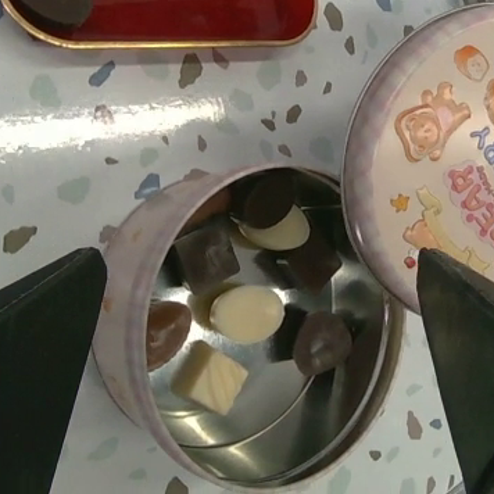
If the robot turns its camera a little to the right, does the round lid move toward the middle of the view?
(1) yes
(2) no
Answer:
1
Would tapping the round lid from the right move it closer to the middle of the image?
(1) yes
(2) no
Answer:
1
